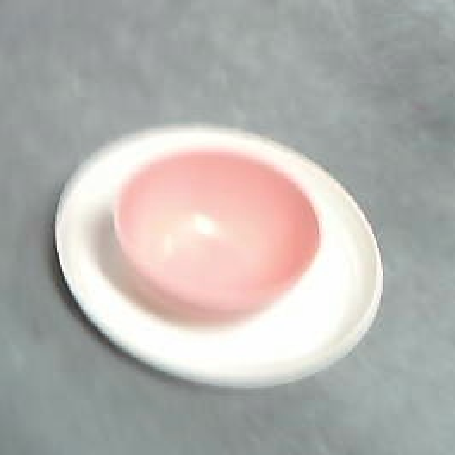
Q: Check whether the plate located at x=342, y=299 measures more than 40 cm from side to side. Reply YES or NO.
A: NO
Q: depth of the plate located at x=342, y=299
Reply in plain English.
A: It's roughly 50.5 cm from the lens.
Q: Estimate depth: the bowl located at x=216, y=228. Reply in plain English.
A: It's 50.7 cm away.
